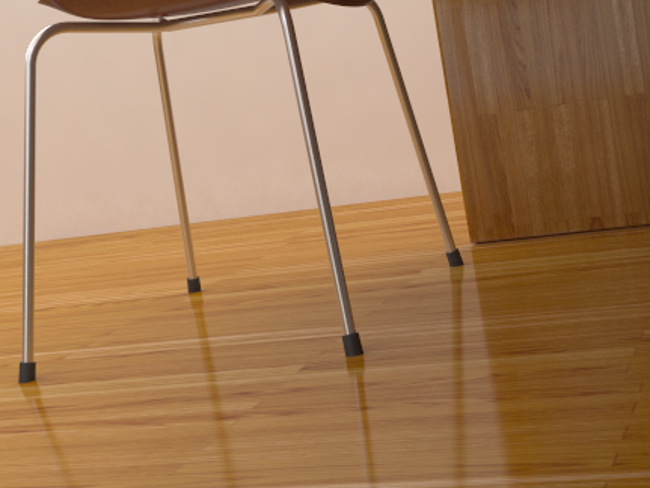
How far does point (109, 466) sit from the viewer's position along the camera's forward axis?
1.05m

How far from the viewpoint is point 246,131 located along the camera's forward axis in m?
2.49

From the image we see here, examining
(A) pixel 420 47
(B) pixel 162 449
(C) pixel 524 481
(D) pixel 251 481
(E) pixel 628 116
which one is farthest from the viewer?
(A) pixel 420 47

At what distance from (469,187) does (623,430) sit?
87 cm

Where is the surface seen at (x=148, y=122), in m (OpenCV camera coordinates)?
(-0.34, -0.23, 2.56)

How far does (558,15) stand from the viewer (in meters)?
1.69

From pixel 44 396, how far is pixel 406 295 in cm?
42

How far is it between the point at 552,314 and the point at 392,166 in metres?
1.12

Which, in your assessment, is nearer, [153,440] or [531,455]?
[531,455]

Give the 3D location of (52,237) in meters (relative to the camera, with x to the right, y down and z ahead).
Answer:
(-0.54, -0.01, 2.67)

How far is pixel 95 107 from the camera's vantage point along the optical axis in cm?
259

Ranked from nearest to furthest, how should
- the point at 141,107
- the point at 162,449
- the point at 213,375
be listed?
the point at 162,449, the point at 213,375, the point at 141,107

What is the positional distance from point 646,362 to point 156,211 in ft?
5.31

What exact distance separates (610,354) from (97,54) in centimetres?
165

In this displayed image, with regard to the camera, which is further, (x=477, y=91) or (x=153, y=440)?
(x=477, y=91)

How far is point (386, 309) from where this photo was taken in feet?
4.80

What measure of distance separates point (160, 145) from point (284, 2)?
4.22 feet

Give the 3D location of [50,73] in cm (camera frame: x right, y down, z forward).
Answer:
(-54, -33, 261)

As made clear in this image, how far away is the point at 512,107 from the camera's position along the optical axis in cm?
173

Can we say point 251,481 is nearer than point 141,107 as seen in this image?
Yes

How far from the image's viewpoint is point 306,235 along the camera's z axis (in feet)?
7.01

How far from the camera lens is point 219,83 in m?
2.49

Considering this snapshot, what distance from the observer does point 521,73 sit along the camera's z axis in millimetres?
1718
